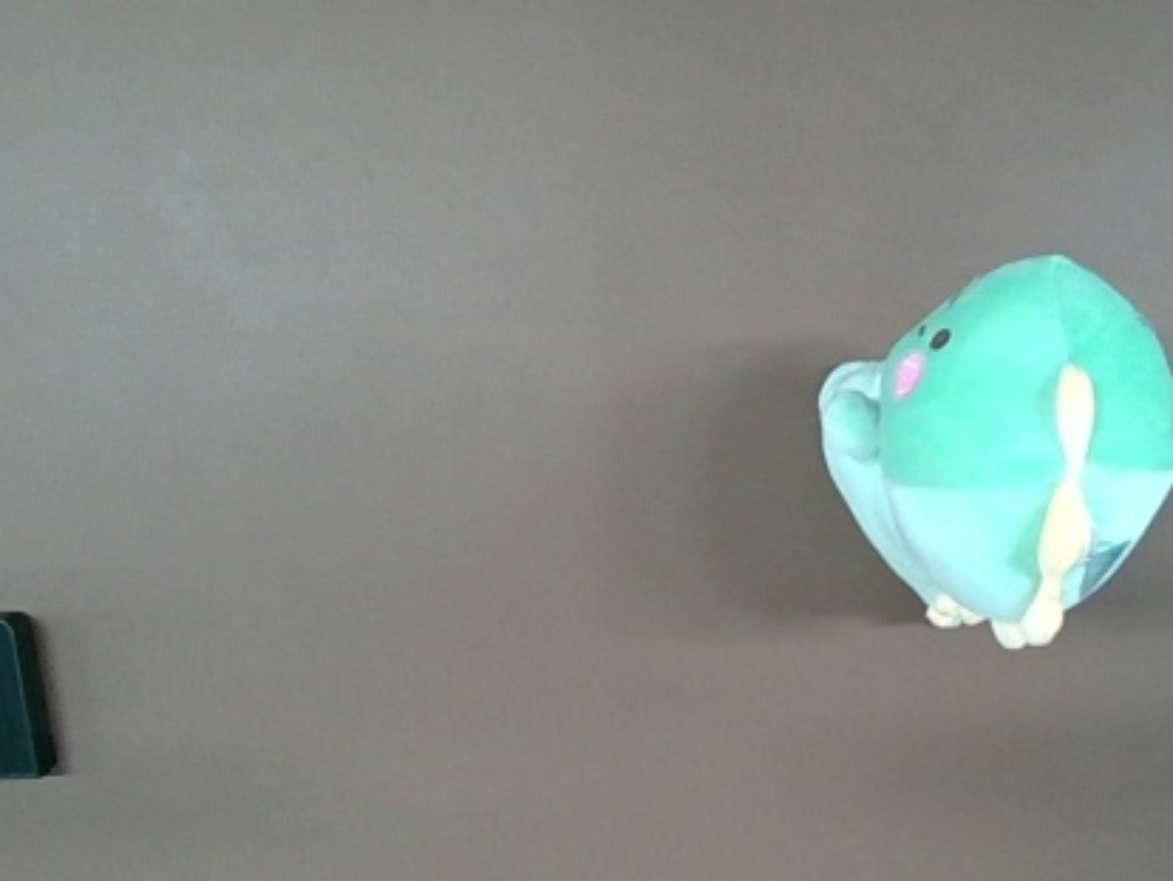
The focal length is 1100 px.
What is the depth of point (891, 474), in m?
0.39
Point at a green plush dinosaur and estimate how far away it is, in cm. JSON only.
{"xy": [1007, 451], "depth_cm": 35.9}
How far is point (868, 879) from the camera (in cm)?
57.0
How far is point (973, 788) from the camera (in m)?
0.56
